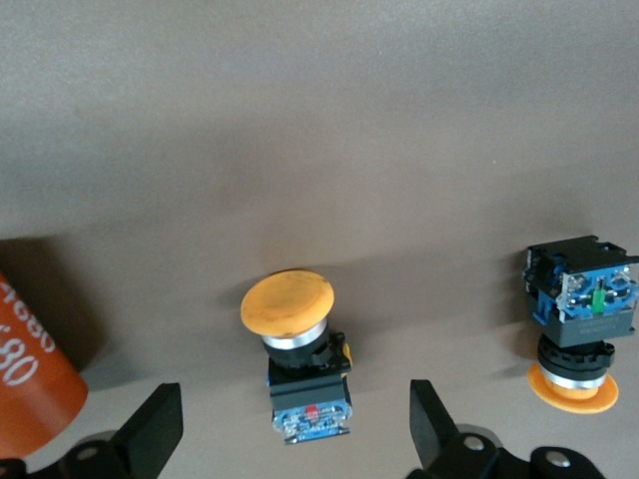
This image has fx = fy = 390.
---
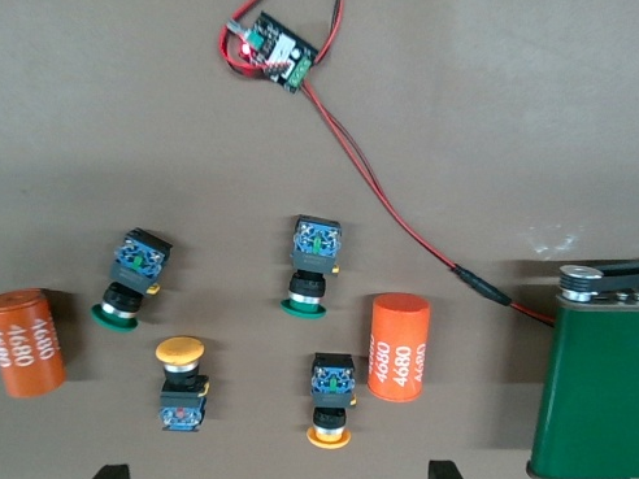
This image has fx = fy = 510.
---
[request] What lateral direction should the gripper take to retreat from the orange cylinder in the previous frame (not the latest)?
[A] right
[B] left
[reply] [A] right
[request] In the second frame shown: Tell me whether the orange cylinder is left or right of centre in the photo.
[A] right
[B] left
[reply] [B] left
